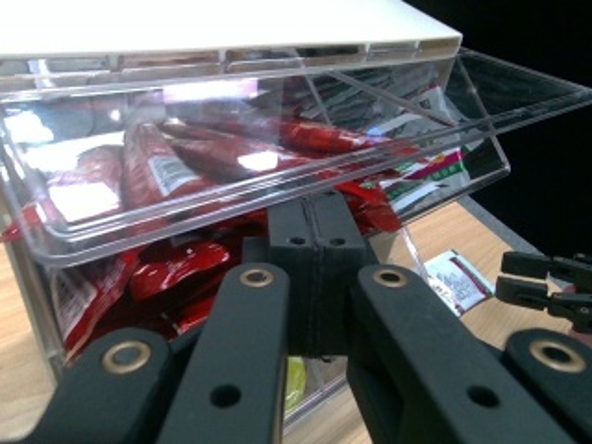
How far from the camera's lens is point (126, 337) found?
0.203 feet

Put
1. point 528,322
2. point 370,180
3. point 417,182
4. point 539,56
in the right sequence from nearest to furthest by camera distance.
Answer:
point 370,180 → point 417,182 → point 528,322 → point 539,56

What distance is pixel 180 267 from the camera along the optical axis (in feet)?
0.308

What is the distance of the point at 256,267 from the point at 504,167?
0.754ft

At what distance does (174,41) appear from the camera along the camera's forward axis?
0.149 meters

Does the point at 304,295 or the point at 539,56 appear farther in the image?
the point at 539,56

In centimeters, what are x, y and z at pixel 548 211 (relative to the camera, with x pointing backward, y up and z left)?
(-132.6, 3.3, -80.7)

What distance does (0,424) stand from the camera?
0.831ft

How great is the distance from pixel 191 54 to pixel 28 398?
0.869ft

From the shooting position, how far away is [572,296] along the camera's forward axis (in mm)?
354

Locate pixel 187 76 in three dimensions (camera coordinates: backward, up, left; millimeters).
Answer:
(-154, 57, 42)

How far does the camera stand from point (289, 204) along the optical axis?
108mm

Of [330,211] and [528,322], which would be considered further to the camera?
[528,322]

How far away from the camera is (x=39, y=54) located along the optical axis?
11.9cm

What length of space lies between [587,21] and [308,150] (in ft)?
4.128

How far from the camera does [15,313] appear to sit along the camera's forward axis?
0.303m

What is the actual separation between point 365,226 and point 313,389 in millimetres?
132

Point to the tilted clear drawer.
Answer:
[252,158]
